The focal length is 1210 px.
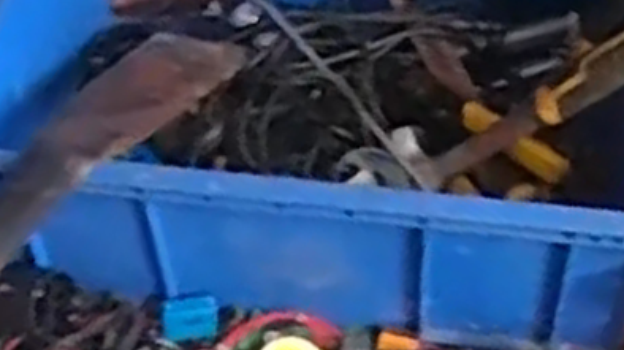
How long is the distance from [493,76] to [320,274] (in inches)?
9.86

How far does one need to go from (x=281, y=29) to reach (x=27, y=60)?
0.20m

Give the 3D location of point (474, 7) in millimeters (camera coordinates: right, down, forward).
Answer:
(135, -140, 1003)

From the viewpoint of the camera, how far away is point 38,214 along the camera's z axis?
0.69 meters

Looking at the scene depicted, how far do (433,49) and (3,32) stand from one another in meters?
0.33

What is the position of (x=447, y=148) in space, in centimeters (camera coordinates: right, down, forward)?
(10.3, -2.1, 92.1)

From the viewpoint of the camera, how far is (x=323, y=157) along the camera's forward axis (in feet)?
3.00

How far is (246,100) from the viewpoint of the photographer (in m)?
0.94

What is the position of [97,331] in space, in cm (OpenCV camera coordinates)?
(-15.1, 11.1, 86.5)

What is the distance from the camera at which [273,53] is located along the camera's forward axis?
954mm

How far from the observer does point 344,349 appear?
862mm

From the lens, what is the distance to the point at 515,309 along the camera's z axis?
82.7 cm

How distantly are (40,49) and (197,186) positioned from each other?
0.777 feet

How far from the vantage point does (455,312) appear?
2.764ft

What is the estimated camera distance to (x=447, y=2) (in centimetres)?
100.1

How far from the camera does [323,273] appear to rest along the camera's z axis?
859 mm
